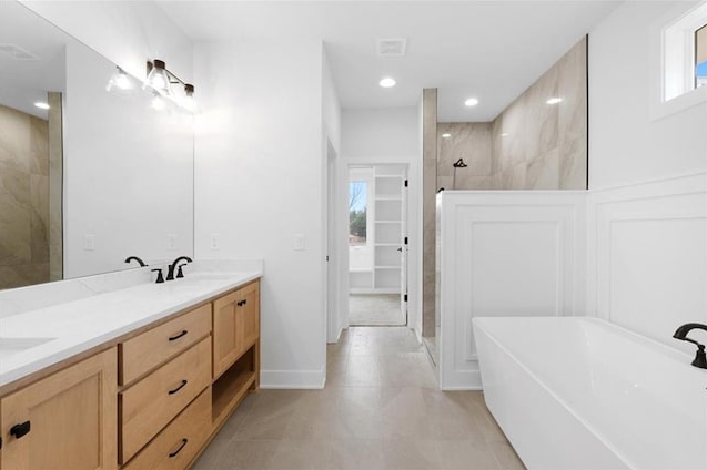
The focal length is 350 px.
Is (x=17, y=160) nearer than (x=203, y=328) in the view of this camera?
Yes

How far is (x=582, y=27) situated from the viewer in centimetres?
249

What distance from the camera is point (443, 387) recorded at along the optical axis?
2637mm

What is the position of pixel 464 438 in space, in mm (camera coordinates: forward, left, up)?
(2022, -649, -1189)

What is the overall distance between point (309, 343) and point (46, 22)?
2.35m

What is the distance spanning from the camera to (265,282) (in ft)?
8.81

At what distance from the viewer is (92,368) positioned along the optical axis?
108 cm

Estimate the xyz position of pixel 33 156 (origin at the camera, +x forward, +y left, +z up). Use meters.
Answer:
(1.47, 1.36, 0.33)

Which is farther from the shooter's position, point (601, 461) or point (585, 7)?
point (585, 7)

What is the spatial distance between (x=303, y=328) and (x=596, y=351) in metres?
1.96

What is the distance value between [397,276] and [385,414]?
4.28 m

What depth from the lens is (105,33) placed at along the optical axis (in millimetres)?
1878

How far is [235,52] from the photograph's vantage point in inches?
106

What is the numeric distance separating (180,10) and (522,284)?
3.09 metres

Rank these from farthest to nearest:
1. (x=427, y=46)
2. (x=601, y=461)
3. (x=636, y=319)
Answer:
(x=427, y=46), (x=636, y=319), (x=601, y=461)

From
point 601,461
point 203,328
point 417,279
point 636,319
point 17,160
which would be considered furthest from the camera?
point 417,279

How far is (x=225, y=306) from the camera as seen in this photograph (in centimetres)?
206

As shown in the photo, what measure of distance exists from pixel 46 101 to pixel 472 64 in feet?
9.96

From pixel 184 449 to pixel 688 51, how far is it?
3294 millimetres

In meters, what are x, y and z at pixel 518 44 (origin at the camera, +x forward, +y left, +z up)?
(2.75, -1.31, 1.51)

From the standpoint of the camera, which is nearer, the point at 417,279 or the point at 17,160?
the point at 17,160

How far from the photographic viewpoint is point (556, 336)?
90.6 inches

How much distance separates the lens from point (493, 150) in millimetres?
4612
